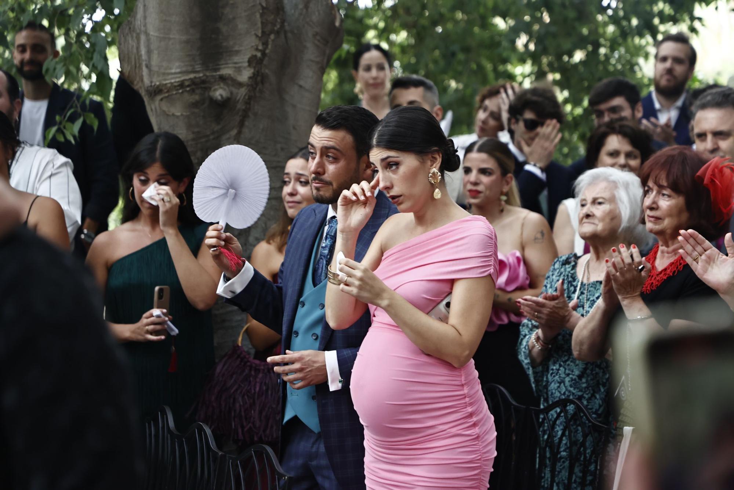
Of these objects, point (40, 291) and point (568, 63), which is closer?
point (40, 291)

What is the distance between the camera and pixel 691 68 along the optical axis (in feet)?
19.2

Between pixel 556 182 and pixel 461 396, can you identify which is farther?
pixel 556 182

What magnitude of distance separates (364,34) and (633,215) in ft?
18.2

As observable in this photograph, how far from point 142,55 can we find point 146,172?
33.3 inches

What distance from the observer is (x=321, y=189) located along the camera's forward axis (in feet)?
10.3

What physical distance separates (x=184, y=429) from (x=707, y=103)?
307 cm

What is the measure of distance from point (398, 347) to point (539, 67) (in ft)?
19.1

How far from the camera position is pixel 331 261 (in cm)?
316

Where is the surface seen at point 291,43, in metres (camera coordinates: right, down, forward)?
(-0.42, -1.14, 4.60)

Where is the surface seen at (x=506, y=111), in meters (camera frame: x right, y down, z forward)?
(0.98, -0.94, 5.75)

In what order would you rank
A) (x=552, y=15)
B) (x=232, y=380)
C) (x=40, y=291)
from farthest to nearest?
(x=552, y=15), (x=232, y=380), (x=40, y=291)

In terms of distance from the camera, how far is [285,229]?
13.7 feet

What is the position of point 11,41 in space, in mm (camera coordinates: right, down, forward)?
(-2503, -1433, 5734)

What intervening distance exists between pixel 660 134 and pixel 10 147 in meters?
3.98

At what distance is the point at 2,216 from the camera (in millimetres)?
1189

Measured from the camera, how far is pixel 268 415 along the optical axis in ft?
12.0

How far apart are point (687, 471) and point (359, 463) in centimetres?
225

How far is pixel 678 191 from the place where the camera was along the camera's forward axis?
3277 millimetres

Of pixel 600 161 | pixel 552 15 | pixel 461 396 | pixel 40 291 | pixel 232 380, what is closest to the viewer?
pixel 40 291

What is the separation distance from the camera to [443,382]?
104 inches

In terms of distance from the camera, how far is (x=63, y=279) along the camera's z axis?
116 cm

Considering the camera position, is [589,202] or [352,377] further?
[589,202]
